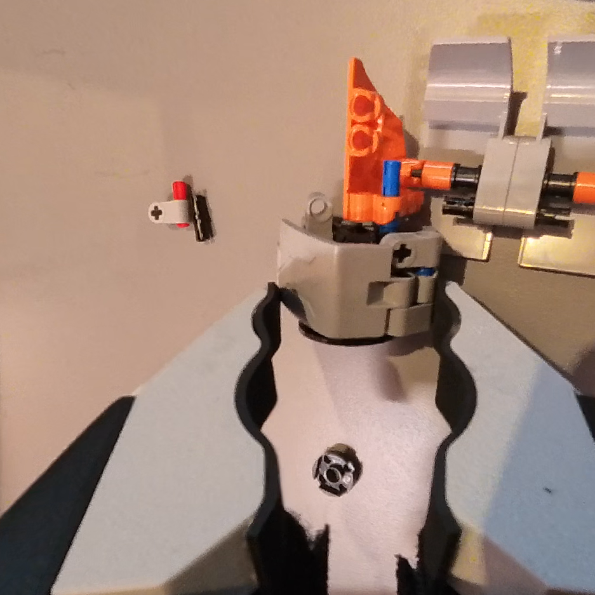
Query: Can you tell how far the point at (522,8) is from the camera (metres)?
Result: 0.136 m
Query: depth from camera for the point at (45,131)
Use metres.
Result: 0.229 m
Query: So how far away from us is the point at (237,354) in this picture (metres)?
Result: 0.105 m
Query: Can you measure the point at (296,279) to the point at (45,131) (metres)?
Result: 0.149 m
Query: Let me check the distance from the point at (522,8) to the point at (237,354). Use metres.
Result: 0.117 m
Query: Find the real distance, not the image one, between the point at (169,501) and the point at (374,1). Use metres.
Result: 0.147 m
Query: Guess how far the point at (296,279) is from the lens. Use metres.
Result: 0.138 m
Query: Tell me the distance from the camera to the point at (374,1). Use metres.
Result: 0.156 m
